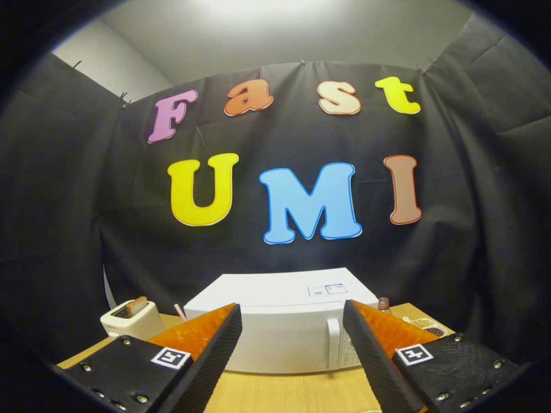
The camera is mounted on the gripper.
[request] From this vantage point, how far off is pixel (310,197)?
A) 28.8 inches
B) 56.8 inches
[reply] A
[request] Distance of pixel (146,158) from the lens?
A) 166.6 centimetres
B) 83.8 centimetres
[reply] B
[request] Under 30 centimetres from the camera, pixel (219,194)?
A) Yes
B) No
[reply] B
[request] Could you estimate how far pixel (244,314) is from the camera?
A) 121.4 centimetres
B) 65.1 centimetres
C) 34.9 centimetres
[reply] C
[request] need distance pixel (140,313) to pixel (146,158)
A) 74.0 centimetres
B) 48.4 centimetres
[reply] A
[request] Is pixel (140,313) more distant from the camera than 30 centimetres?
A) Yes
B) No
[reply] A
